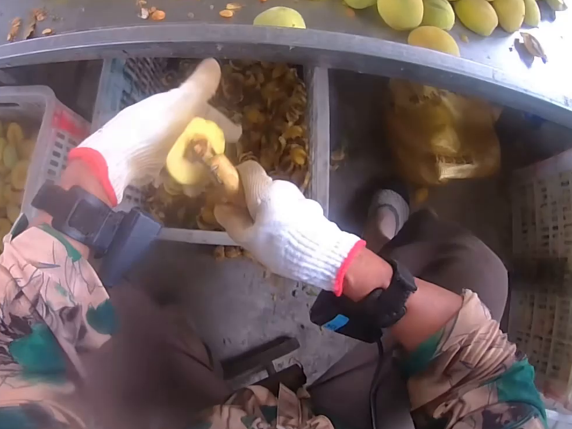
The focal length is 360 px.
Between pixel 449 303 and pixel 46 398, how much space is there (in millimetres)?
316

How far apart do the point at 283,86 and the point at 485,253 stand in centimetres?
52.7

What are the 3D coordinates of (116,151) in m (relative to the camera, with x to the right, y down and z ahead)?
(-0.124, -0.047, 0.241)

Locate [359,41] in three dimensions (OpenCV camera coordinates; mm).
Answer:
(77, -162, 308)

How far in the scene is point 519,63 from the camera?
1.217 feet

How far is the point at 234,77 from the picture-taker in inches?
28.45

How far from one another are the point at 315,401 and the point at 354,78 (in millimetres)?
621

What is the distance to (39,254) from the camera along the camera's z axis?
0.203 meters

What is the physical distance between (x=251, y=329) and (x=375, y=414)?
15.00 inches

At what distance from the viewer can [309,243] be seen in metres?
0.268

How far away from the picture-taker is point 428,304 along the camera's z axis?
269mm

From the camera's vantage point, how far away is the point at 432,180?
26.01 inches

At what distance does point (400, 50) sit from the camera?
0.308m

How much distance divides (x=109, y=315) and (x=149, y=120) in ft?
0.570

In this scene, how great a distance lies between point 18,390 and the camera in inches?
6.32

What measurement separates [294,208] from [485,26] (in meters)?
0.361

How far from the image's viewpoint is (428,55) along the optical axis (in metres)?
0.310

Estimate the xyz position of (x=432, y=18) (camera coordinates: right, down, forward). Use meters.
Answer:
(0.186, -0.226, 0.354)
